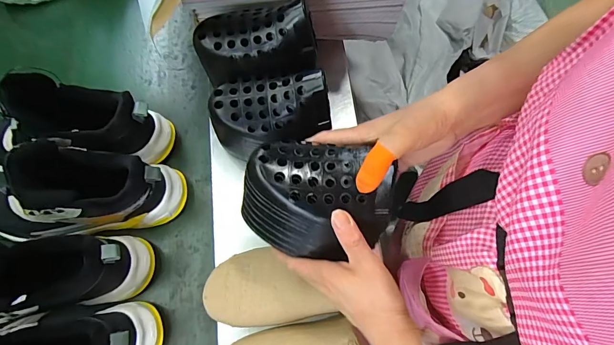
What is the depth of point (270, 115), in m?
0.417
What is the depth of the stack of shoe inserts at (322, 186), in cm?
34.1
